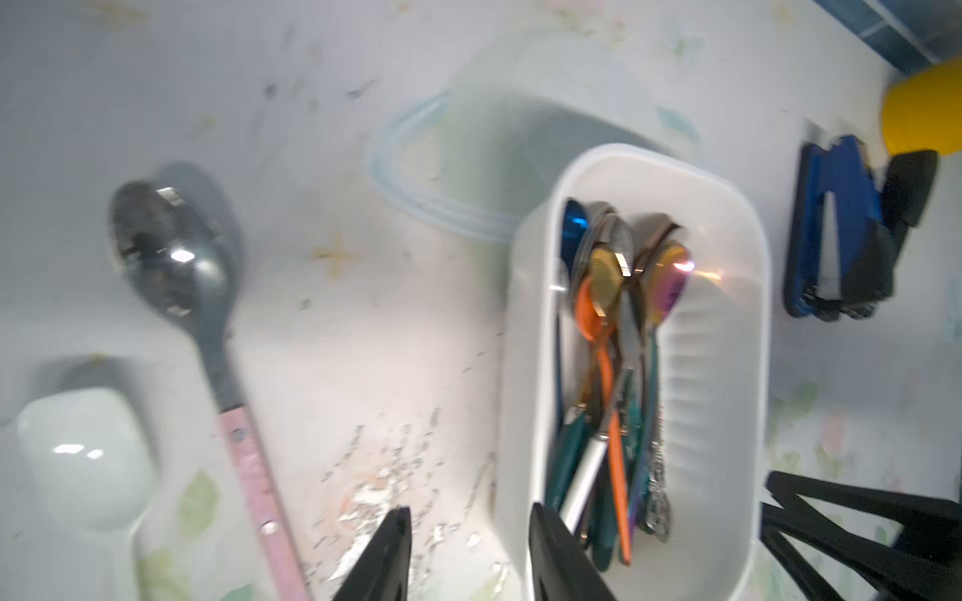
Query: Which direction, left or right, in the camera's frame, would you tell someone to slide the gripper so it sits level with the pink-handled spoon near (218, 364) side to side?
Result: left
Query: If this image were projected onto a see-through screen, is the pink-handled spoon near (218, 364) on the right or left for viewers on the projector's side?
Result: left
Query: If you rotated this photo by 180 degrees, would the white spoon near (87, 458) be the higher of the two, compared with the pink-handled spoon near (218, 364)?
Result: yes
